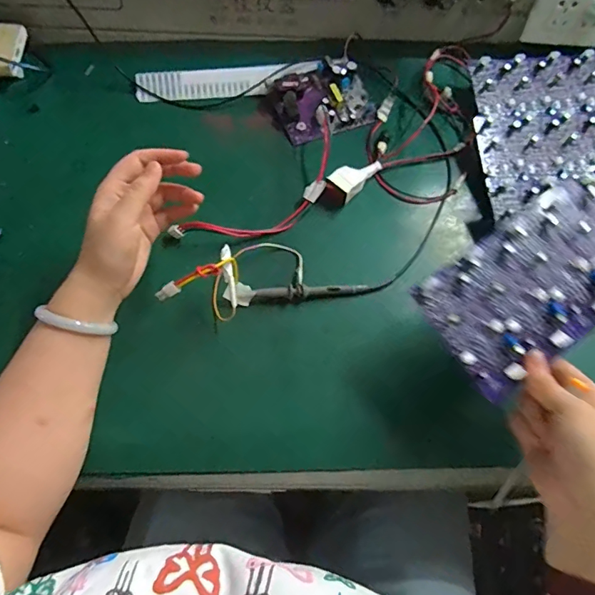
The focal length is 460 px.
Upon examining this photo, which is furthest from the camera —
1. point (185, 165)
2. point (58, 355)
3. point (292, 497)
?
point (292, 497)

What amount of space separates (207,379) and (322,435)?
126 mm

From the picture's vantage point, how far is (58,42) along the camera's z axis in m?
0.603

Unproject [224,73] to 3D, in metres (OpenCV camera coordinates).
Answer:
(-0.093, -0.287, 0.582)

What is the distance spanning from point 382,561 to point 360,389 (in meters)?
0.244

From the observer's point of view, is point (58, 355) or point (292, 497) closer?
point (58, 355)

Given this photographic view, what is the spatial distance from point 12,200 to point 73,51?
21.6 cm

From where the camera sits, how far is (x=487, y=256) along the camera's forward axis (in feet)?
1.291

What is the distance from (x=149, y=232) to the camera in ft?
1.406

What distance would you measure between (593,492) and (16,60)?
72.4cm

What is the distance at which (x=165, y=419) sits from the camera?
0.430 m

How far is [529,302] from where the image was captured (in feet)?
1.254

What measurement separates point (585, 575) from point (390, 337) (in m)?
0.235

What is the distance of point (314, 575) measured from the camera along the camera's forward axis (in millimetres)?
295

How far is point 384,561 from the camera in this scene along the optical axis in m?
0.544

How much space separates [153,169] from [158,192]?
0.166 ft

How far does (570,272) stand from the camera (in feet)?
1.283

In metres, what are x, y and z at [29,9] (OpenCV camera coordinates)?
(-0.344, -0.370, 0.585)

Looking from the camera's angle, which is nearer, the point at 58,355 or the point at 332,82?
the point at 58,355

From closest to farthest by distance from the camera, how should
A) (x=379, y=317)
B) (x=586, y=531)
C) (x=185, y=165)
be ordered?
(x=586, y=531) → (x=185, y=165) → (x=379, y=317)

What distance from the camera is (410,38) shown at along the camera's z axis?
60.5 cm

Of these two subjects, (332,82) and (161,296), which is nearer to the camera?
(161,296)

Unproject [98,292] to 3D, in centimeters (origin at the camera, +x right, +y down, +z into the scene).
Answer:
(-16.6, -0.4, 38.0)
